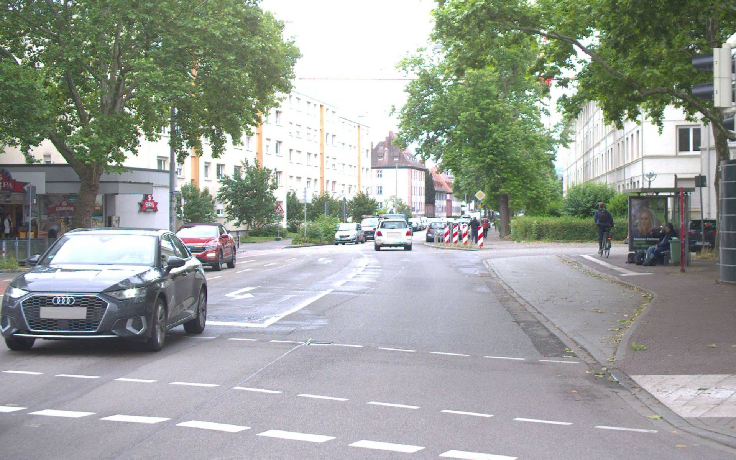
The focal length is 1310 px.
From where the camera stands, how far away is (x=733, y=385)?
13.1 meters

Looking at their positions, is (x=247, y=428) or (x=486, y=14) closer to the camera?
(x=247, y=428)

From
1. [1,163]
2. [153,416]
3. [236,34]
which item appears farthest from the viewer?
[236,34]

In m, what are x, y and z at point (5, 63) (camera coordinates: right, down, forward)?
(-16.13, -7.23, 58.93)

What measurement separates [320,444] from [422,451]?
2.43ft

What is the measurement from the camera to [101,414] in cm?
1061

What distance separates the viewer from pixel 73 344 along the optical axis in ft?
47.7

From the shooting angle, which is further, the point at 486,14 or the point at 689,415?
the point at 486,14

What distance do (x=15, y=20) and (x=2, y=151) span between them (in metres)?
53.3

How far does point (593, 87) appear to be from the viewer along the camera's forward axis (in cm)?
4473

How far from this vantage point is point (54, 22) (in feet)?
207

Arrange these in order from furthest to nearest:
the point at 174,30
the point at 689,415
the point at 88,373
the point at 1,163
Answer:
the point at 174,30 → the point at 88,373 → the point at 689,415 → the point at 1,163

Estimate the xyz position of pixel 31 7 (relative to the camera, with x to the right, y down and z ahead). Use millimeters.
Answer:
(-14213, -9194, 55823)

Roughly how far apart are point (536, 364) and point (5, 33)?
48.9 metres

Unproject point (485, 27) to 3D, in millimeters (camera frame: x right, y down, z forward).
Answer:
(3254, -5339, 35732)

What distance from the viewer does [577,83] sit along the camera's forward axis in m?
41.5

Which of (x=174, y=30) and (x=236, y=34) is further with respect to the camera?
(x=174, y=30)

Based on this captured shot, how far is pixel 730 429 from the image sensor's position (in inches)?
413

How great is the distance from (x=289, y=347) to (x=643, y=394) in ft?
17.0

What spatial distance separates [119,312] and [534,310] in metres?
12.5

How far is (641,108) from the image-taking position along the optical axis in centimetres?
4662

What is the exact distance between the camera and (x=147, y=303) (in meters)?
14.9

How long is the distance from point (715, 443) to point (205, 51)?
50918 mm
